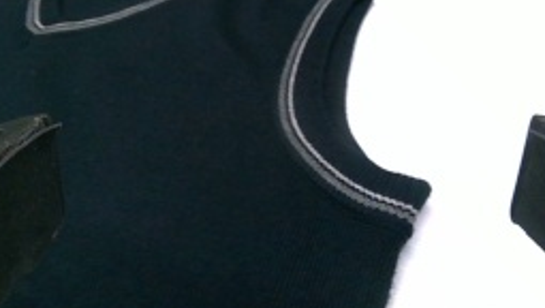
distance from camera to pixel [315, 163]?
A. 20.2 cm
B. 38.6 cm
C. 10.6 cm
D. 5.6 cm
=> A
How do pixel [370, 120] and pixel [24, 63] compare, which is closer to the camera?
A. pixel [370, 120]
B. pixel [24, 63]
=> A
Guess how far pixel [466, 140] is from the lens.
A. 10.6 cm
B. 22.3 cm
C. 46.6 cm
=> B
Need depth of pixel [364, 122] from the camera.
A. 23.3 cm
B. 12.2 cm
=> A
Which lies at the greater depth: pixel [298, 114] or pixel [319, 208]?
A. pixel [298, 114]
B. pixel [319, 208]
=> A
